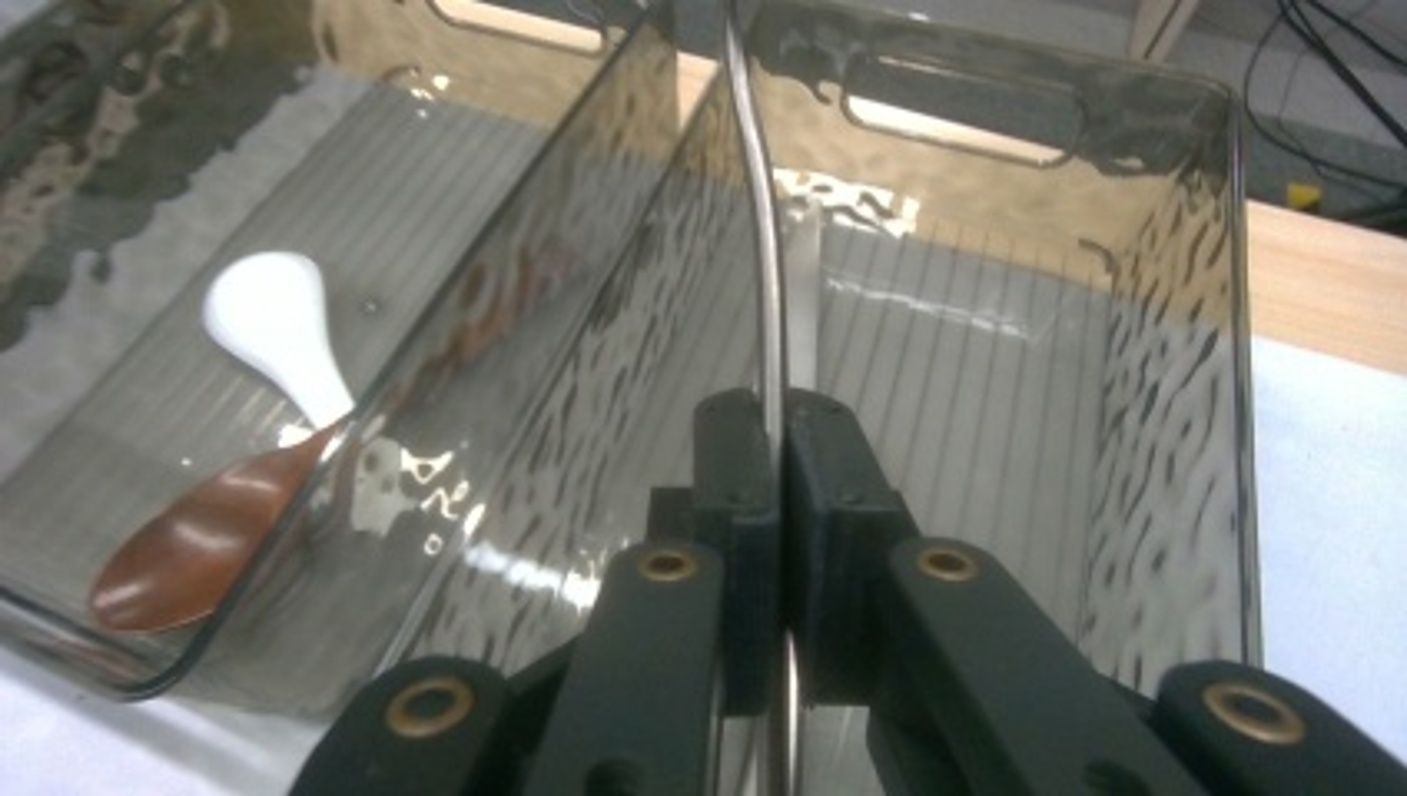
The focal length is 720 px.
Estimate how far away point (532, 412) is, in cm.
16.7
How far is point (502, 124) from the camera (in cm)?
31.9
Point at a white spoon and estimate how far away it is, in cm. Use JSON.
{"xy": [277, 333], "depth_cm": 24.6}
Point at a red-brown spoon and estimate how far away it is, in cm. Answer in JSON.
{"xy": [204, 535], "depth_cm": 20.3}
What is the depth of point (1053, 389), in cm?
25.0
